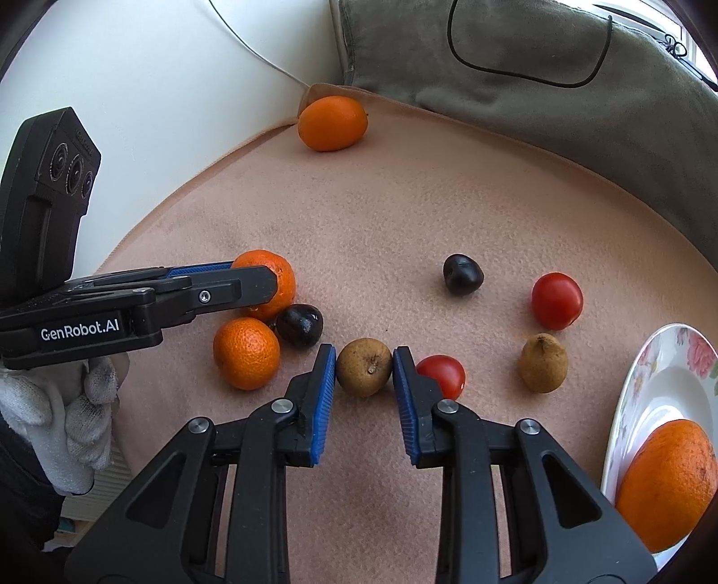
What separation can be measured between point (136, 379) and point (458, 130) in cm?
39.1

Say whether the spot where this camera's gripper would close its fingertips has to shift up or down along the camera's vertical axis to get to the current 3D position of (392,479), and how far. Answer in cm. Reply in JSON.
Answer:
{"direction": "down", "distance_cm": 5.1}

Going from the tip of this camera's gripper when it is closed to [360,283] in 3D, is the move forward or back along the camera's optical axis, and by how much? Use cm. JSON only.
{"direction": "forward", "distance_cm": 4.1}

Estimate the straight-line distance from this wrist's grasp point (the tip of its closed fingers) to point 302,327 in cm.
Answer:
3.5

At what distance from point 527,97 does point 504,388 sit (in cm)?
27.0

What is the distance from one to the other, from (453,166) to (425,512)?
0.26 meters

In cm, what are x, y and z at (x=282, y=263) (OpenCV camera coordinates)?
(-4.5, -1.2, 15.5)

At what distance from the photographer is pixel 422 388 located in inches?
3.54

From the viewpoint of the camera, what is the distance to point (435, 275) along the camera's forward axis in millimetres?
168

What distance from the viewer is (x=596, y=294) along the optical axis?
141 mm

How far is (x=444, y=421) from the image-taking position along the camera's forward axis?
72 mm

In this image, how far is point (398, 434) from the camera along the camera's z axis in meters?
0.11

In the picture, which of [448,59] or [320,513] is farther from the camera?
[448,59]

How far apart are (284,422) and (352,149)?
0.899 feet

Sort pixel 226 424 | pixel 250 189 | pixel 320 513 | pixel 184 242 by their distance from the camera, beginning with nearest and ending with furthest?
pixel 226 424, pixel 320 513, pixel 184 242, pixel 250 189

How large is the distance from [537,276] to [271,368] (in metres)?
0.17

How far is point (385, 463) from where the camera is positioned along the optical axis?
0.349 feet

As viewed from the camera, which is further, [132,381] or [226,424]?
[132,381]

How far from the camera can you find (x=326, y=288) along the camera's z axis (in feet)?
0.56

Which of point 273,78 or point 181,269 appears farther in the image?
point 273,78

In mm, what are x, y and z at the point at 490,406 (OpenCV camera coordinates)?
(64, 60, 116)

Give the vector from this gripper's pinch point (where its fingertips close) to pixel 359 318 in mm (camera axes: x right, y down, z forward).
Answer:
(-2, -17, 26)

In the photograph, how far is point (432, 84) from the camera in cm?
27.4

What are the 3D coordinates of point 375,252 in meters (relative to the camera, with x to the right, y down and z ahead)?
(0.010, -0.021, 0.184)

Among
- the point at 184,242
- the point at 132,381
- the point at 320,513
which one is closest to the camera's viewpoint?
the point at 320,513

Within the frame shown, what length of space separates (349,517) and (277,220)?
8.23 inches

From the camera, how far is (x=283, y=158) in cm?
28.2
